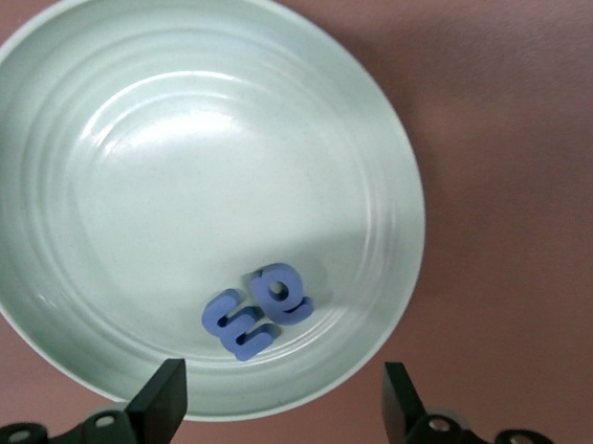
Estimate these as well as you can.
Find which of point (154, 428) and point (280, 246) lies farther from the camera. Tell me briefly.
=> I'd go with point (280, 246).
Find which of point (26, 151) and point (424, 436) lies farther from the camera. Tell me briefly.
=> I'd go with point (26, 151).
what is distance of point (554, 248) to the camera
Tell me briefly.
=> Estimated at 0.199 metres.
